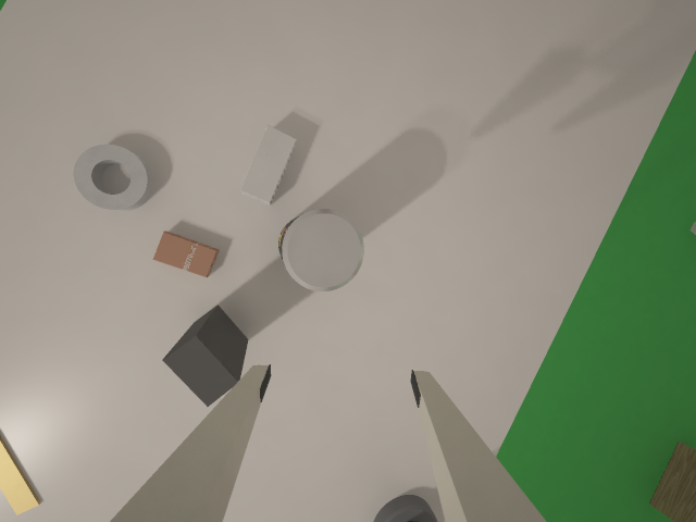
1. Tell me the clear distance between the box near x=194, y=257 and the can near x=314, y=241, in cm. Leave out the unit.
6.2
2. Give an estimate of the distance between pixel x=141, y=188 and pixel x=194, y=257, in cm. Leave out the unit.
8.0
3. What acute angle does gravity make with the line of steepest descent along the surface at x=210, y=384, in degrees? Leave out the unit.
90
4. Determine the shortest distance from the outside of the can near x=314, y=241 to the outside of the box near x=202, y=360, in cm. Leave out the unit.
8.5
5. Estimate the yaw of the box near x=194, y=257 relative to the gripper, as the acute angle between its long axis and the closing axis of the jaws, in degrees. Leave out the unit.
20
